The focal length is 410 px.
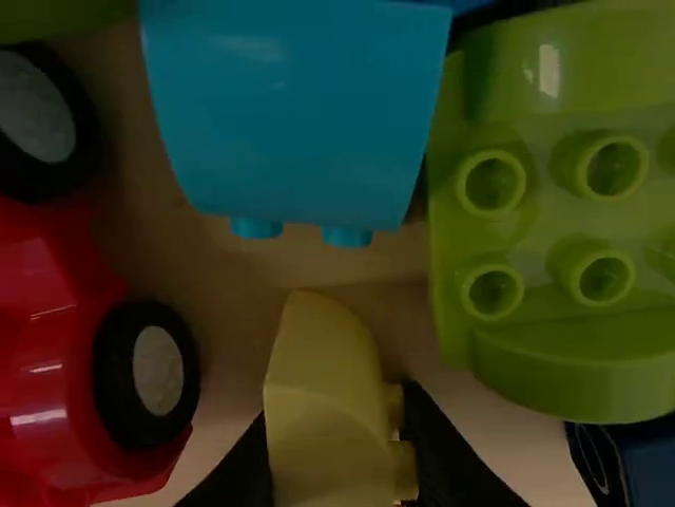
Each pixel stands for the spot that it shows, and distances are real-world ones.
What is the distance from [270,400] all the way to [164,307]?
35 millimetres

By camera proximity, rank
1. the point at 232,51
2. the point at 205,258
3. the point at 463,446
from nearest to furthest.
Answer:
1. the point at 232,51
2. the point at 463,446
3. the point at 205,258

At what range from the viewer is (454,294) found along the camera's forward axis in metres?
0.065

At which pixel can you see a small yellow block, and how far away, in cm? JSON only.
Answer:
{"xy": [328, 407], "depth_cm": 6.4}

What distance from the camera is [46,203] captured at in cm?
6.7

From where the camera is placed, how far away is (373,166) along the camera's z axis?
52 millimetres

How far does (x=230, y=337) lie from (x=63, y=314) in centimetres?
3.3

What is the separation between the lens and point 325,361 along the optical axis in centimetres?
7.0

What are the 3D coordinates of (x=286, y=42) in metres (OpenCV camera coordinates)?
(-0.006, -0.023, 0.043)

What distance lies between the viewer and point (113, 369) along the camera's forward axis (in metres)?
0.069

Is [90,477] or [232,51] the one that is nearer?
[232,51]

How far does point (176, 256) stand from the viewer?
8.6cm

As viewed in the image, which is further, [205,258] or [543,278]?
[205,258]

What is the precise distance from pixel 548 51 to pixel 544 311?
37 mm

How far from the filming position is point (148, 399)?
0.246 ft

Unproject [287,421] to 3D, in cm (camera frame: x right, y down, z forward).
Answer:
(-0.9, 2.6, 6.5)

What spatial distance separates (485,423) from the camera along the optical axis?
0.099 metres

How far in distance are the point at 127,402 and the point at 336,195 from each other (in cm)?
5.1
